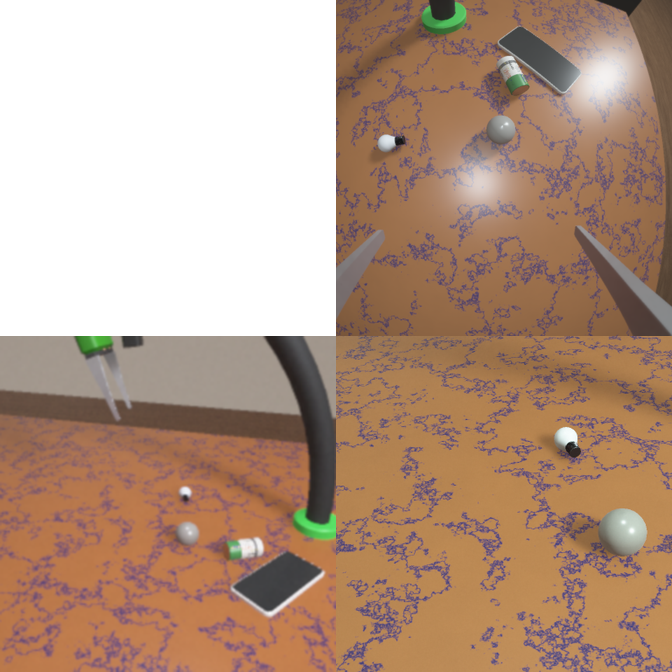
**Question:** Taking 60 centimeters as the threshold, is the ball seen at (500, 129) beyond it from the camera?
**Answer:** No

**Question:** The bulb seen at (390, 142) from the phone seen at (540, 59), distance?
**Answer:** Approximately 29.6 centimeters

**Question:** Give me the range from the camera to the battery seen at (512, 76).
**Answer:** Approximately 32.3 centimeters

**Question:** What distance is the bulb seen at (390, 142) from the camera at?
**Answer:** Approximately 28.8 centimeters

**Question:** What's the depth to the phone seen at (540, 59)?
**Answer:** Approximately 36.3 centimeters

